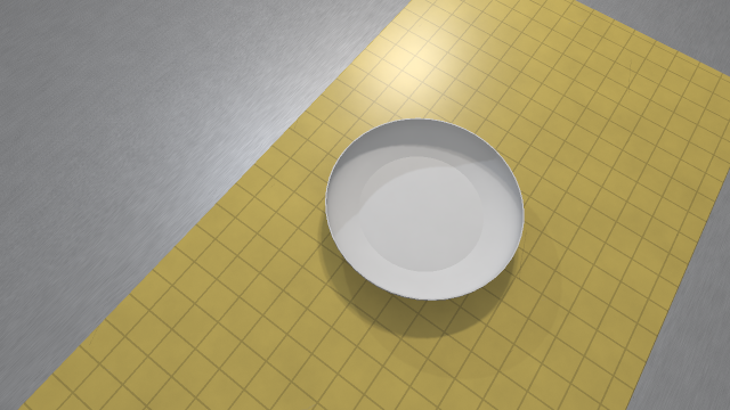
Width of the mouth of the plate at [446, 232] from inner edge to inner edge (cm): 23.1
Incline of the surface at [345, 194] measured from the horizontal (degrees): 23
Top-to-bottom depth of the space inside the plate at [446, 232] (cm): 3.0
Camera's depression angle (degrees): 66
